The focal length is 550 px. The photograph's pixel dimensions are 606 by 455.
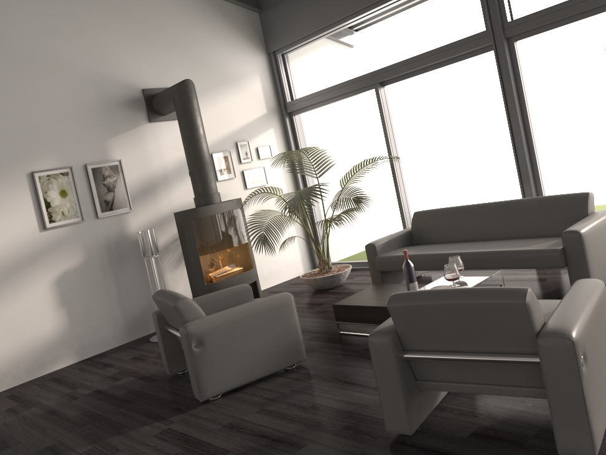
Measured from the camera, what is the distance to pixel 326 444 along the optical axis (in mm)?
2838

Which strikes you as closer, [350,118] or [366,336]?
[366,336]

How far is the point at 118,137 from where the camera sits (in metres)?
5.95

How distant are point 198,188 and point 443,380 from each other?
389 cm

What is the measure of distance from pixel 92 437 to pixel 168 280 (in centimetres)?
280

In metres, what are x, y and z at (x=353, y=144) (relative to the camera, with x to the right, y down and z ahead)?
(0.79, -1.30, 8.58)

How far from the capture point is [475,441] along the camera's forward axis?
2.57 meters

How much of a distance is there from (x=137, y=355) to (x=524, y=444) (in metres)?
3.82

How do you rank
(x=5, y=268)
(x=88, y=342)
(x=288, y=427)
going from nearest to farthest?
(x=288, y=427), (x=5, y=268), (x=88, y=342)

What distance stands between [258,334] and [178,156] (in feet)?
10.7

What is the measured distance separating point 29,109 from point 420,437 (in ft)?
15.5

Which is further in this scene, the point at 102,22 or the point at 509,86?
the point at 102,22

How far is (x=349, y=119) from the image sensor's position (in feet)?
28.1

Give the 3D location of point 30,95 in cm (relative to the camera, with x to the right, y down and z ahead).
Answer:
(-269, -130, 536)

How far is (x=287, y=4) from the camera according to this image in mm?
7025

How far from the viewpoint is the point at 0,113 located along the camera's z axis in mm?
5169

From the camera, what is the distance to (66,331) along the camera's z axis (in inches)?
215

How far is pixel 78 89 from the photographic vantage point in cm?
569

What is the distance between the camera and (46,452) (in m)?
3.48

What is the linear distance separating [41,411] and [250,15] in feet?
17.8

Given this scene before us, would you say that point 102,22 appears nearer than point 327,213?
Yes

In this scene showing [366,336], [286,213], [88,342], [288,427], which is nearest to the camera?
[288,427]

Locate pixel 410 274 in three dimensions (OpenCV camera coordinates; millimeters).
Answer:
(819, 360, 4239)
